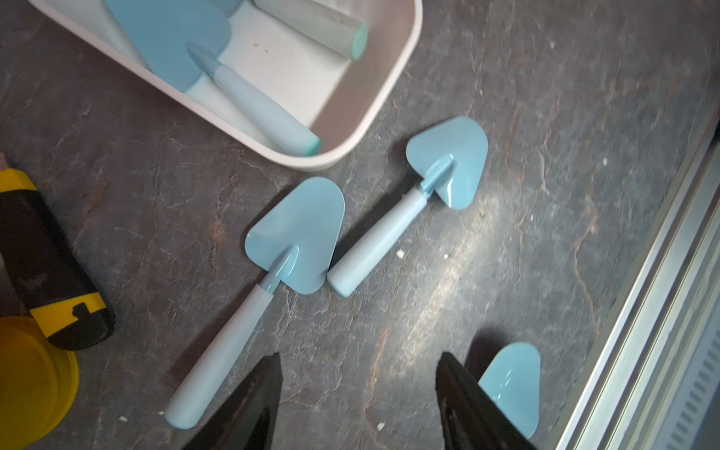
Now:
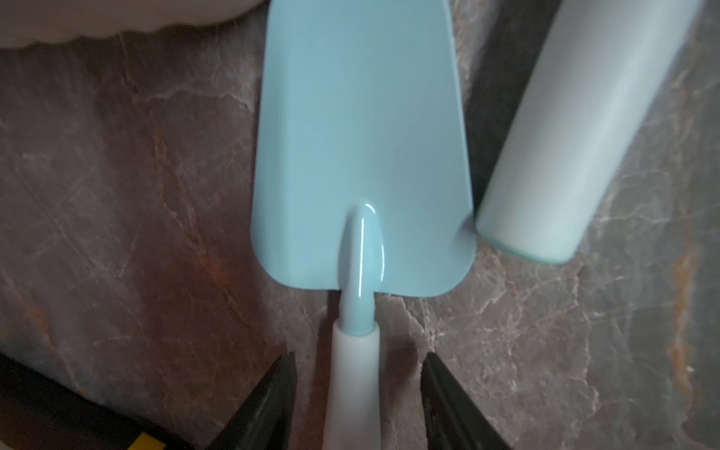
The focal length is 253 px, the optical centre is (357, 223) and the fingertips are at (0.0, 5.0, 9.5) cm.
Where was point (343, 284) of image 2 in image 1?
[271, 269]
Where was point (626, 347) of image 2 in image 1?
[358, 358]
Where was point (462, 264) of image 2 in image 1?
[317, 287]
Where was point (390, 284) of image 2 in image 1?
[288, 280]
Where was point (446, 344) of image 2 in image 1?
[294, 322]
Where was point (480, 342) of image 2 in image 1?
[308, 329]
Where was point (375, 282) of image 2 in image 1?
[283, 275]
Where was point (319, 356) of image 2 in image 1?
[235, 300]
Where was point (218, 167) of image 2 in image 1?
[251, 199]
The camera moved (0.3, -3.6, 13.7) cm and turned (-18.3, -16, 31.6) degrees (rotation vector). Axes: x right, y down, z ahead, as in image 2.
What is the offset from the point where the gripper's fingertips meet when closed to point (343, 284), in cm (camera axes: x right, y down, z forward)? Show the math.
Same point in image 1: (271, 269)
Lens distortion: small
Without the rotation = (271, 269) rotated by (18.3, 16, -31.6) degrees = (356, 208)
Parallax in y = 208 - 284 = -76 px
Pixels from centre = 208 - 223 = -15 px
Depth = (focal length × move down - pixels from centre × move ahead) / parallax = (253 × (-3.6) - (-15) × 13.7) / (-76) = (-910.8 - (-205.5)) / (-76) = -705.3 / (-76) = 9.3 cm
Right of the camera = (x - centre x) × depth / focal length = (343 - 357) × 9.3 / 253 = -0.5 cm
Down from the camera = (y - centre y) × depth / focal length = (284 - 223) × 9.3 / 253 = 2.2 cm
From the fingertips = (right, down, depth) - fingertips = (-0.5, 2.2, 9.3) - (0.0, 5.0, 9.5) = (-0.5, -2.8, -0.2) cm
Between the fingers? no
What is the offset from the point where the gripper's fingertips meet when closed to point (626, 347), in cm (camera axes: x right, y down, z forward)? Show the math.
Same point in image 1: (358, 358)
Lens distortion: small
Without the rotation = (358, 358) rotated by (18.3, 16, -31.6) degrees = (472, 238)
Parallax in x = 472 - 626 = -154 px
Pixels from centre = 472 - 357 = 115 px
Depth = (focal length × move right - pixels from centre × move ahead) / parallax = (253 × 0.3 - 115 × 13.7) / (-154) = (75.9 - 1575.5) / (-154) = -1499.6 / (-154) = 9.7 cm
Right of the camera ≈ 10.4 cm
Down from the camera ≈ 4.5 cm
From the fingertips = (right, down, depth) - fingertips = (10.4, 4.5, 9.7) - (0.0, 5.0, 9.5) = (10.4, -0.5, 0.2) cm
Between the fingers? no
